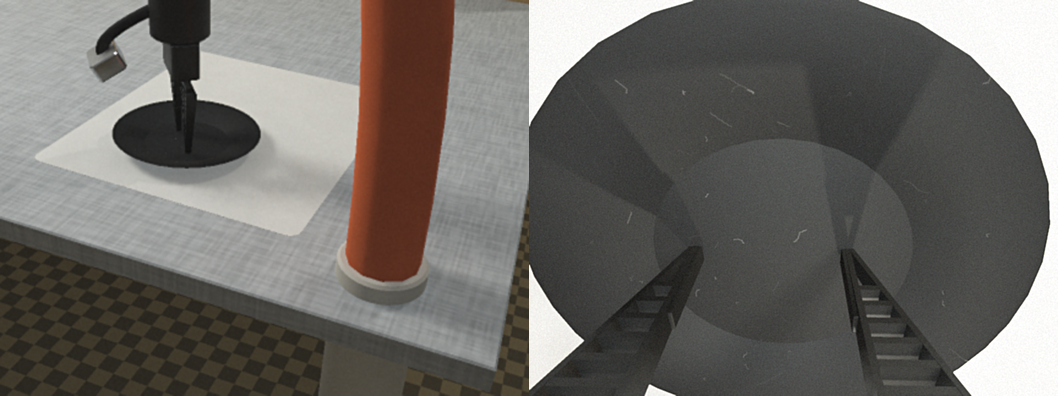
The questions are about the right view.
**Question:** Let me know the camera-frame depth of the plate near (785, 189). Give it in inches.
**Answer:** 4.4in.

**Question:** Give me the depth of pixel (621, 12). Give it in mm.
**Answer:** 90mm.

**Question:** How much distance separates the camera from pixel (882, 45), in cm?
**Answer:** 7.8cm.

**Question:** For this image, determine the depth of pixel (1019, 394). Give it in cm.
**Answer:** 17.9cm.

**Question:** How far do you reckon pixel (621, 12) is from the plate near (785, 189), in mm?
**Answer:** 72mm.

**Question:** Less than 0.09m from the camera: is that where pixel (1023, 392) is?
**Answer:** Nope.

